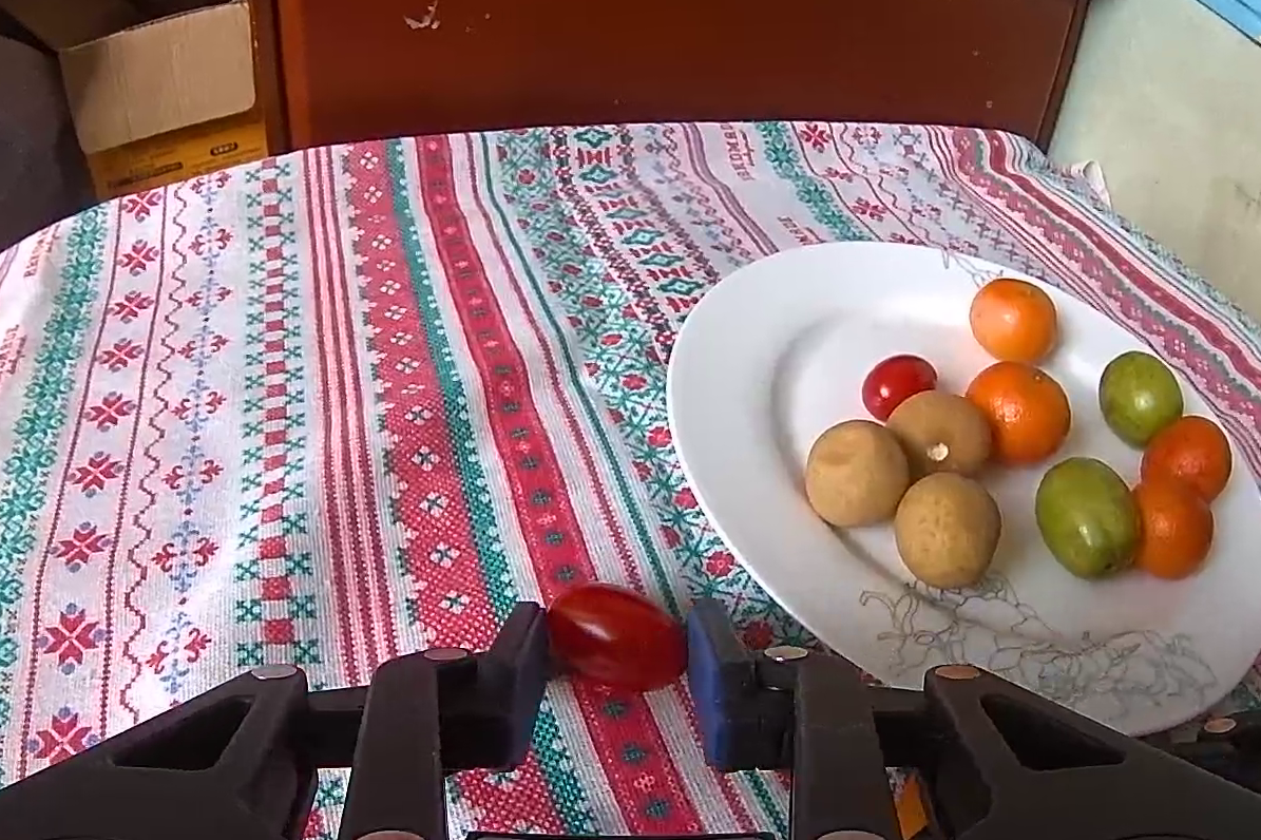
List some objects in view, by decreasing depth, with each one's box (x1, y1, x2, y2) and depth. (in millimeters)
small orange fruit: [969, 278, 1057, 363]; 243 mm
green oval fruit: [1098, 350, 1184, 448]; 217 mm
small orange fruit: [964, 361, 1071, 464]; 204 mm
small brown potato: [886, 389, 993, 479]; 194 mm
small orange fruit: [1141, 416, 1233, 502]; 192 mm
small brown potato: [804, 419, 910, 527]; 179 mm
green oval fruit: [1034, 457, 1141, 579]; 175 mm
small orange fruit: [1132, 478, 1215, 579]; 174 mm
small brown potato: [894, 473, 1001, 589]; 169 mm

